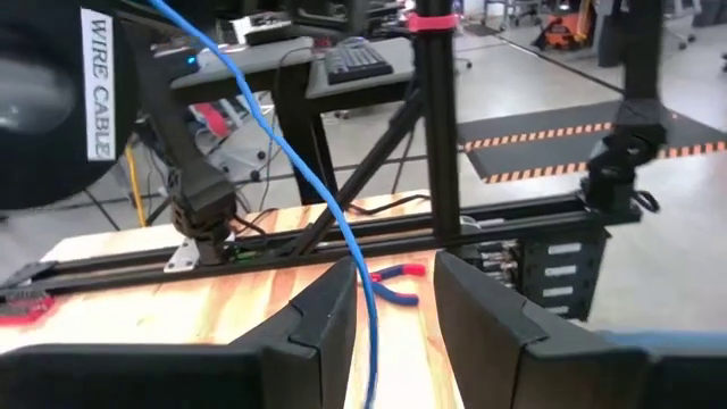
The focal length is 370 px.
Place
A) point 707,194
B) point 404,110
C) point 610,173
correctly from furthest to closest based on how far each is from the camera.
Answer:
point 707,194 → point 610,173 → point 404,110

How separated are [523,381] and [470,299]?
21 mm

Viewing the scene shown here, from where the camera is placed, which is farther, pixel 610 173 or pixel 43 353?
pixel 610 173

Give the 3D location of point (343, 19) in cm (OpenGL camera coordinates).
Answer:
(-1.0, 8.2, -16.0)

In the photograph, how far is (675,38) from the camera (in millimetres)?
3627

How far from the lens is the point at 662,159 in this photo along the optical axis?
205.0 centimetres

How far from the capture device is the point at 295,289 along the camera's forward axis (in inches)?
20.48

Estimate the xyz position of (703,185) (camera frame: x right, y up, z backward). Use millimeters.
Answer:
(1657, 108, -1788)

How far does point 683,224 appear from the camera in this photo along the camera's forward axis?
1579 mm

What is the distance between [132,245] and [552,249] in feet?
2.344

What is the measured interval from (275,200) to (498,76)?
2729 millimetres

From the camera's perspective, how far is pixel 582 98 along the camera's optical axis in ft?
9.459

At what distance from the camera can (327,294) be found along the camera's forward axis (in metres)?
0.076

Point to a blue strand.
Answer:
(312, 176)

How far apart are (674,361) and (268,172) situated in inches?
105.09

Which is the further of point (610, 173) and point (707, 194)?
point (707, 194)

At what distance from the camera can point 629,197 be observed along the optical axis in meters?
0.505

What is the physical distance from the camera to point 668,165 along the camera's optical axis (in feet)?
6.551
